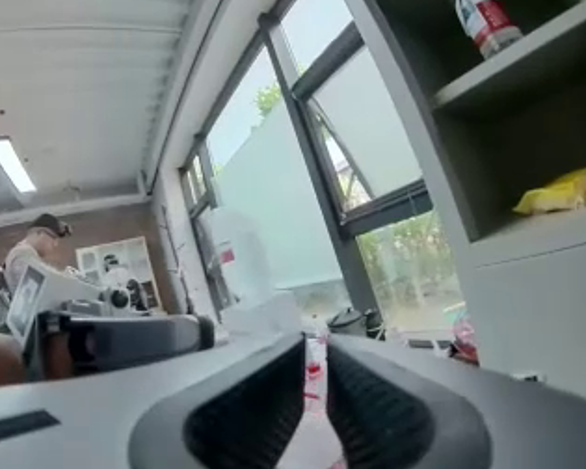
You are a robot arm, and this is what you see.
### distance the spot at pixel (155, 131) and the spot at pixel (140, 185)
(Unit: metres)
1.4 meters

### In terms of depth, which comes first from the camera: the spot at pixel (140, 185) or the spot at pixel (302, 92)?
the spot at pixel (302, 92)

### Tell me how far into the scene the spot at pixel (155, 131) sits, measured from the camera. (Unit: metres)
3.1 meters

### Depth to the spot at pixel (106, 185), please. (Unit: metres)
4.0 meters

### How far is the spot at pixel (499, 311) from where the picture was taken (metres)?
0.3 meters

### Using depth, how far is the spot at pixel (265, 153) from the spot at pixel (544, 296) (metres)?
2.0 meters

